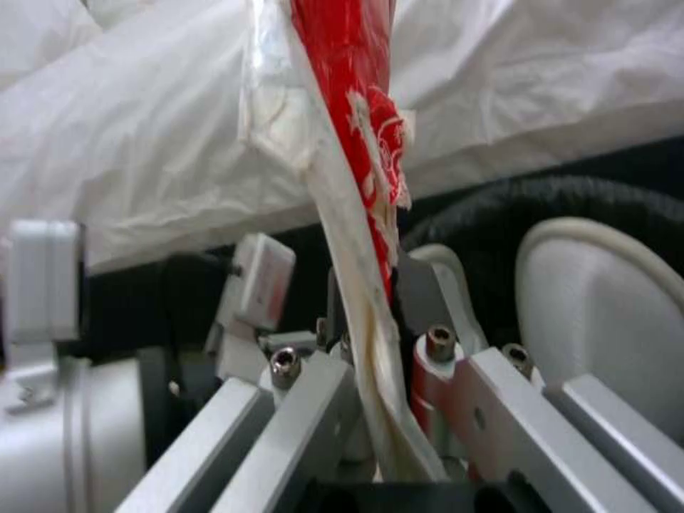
The real-world distance between the surface at (x=21, y=163) and the surface at (x=163, y=190) is approximately 23.8 centimeters.
The estimated distance from the surface at (x=147, y=95) to the surface at (x=201, y=229) is 14.4 centimeters.
Measured from the camera, the surface at (x=21, y=163) is 50.7 centimeters away.
The z-distance from the camera to the surface at (x=188, y=174) is 45.0 centimeters.
Depth-wise, of the surface at (x=163, y=190) and the surface at (x=270, y=278), the nearer is the surface at (x=270, y=278).
